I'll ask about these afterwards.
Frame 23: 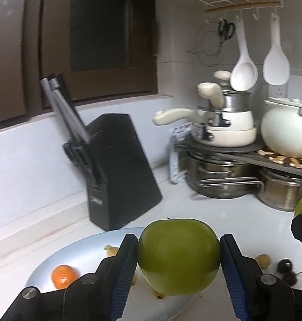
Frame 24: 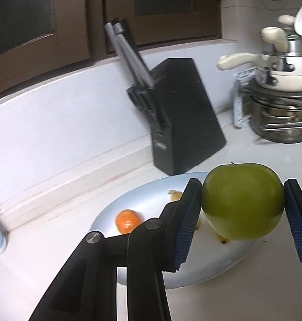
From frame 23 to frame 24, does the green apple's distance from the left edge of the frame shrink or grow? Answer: grow
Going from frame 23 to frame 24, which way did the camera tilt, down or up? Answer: down
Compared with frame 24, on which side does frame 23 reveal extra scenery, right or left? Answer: right
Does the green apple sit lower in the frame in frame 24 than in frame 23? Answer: no
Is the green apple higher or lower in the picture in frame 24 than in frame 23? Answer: higher
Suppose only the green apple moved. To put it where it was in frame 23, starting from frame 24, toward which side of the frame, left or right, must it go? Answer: left
